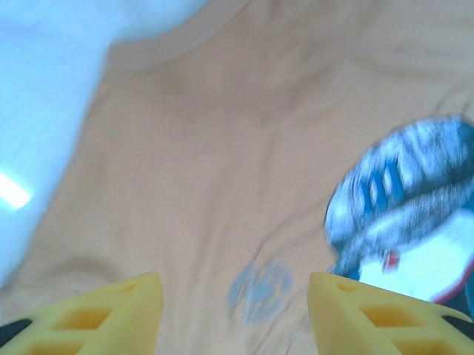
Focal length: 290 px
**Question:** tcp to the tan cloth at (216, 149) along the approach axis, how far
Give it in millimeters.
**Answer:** 89 mm.

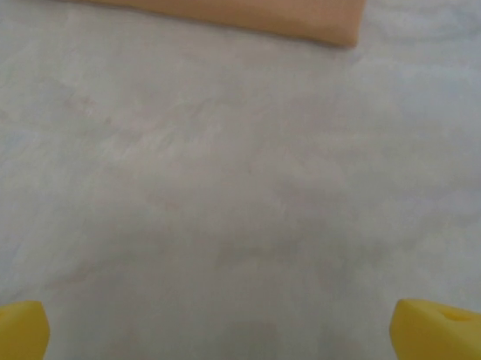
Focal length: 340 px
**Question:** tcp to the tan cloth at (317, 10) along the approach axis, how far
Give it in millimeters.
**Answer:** 129 mm.

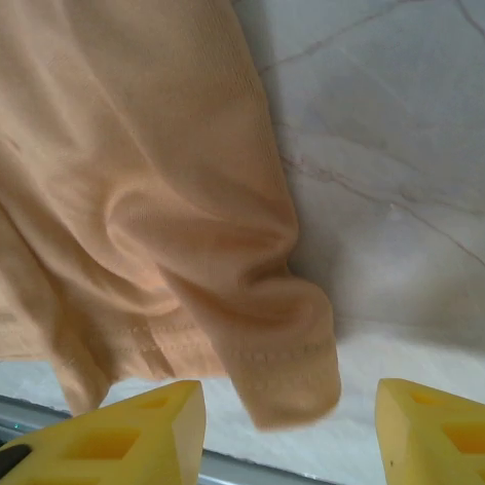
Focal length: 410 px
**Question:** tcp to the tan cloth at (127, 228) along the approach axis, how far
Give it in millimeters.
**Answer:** 23 mm.

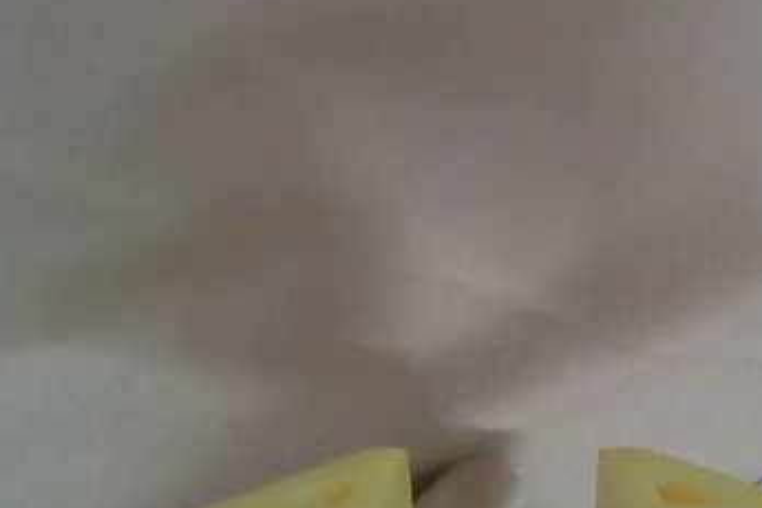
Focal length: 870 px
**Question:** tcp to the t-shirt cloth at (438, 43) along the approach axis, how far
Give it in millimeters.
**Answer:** 24 mm.

